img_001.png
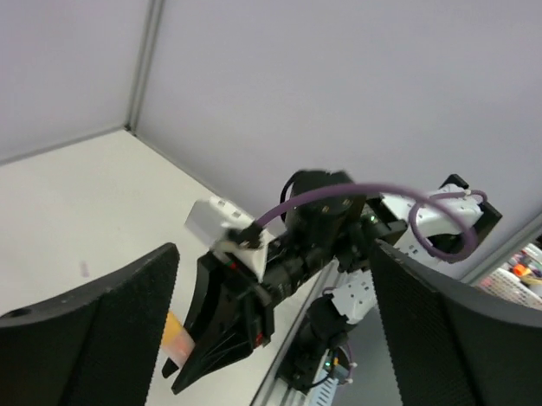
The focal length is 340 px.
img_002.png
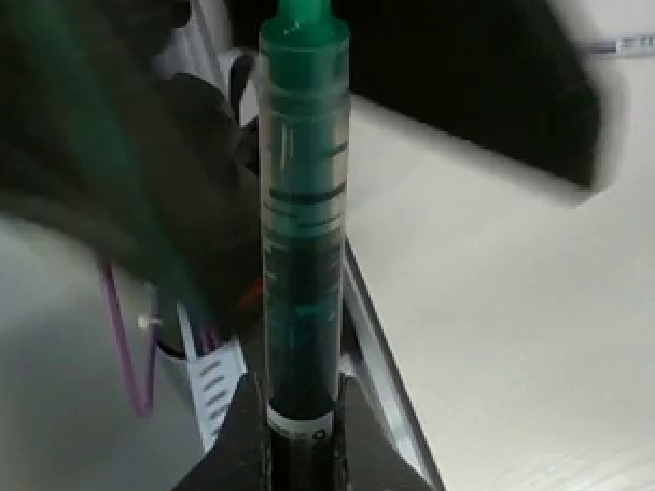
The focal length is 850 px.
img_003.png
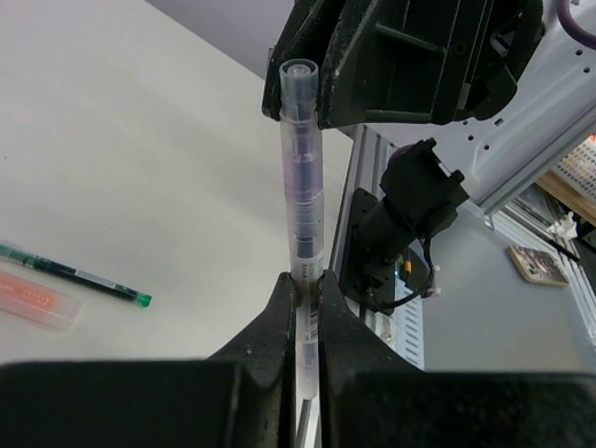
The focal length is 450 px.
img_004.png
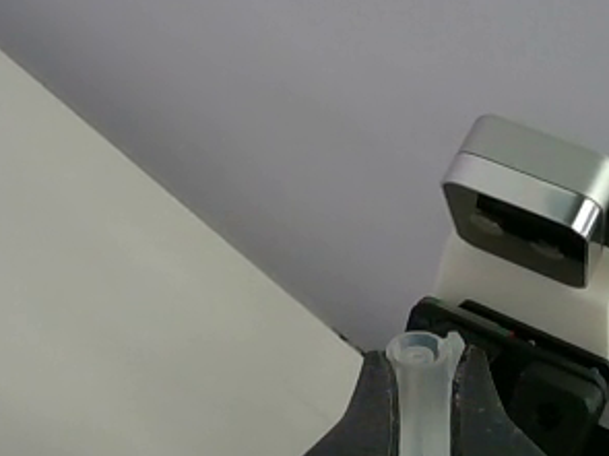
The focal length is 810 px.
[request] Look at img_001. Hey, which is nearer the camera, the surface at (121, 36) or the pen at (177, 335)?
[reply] The pen at (177, 335).
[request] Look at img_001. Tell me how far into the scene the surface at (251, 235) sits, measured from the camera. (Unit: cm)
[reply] Roughly 25.6 cm.
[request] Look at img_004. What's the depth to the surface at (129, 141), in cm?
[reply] I'd say 89.1 cm.
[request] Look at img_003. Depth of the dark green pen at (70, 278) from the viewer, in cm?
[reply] Roughly 33.7 cm from the viewpoint.
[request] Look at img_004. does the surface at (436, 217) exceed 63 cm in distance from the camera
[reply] yes
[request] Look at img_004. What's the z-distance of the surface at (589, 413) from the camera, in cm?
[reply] It's 20.0 cm away.
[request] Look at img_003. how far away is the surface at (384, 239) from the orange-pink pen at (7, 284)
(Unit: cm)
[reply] The distance is about 36.8 cm.
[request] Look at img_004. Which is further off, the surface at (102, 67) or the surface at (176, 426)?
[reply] I'd go with the surface at (102, 67).
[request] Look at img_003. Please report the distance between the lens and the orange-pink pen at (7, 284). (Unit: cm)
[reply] About 30.3 cm.
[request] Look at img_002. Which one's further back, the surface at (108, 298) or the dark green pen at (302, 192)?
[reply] The surface at (108, 298) sits farther back.
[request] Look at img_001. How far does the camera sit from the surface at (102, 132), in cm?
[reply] The surface at (102, 132) sits about 94.2 cm away.
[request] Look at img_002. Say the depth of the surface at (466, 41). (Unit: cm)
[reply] 10.7 cm or so.
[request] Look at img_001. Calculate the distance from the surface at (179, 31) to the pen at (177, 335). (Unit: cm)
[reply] 80.4 cm
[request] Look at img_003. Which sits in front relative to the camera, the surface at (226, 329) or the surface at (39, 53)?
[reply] The surface at (226, 329) is closer.
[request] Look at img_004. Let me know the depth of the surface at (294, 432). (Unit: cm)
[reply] Roughly 68.3 cm from the viewpoint.
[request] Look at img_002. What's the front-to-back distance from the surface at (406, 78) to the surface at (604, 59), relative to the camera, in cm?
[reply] The surface at (604, 59) is 33.4 cm farther back.
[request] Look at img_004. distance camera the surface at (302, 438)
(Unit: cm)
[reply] Roughly 68.4 cm.
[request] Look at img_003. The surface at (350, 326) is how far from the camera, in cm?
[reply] 9.7 cm.
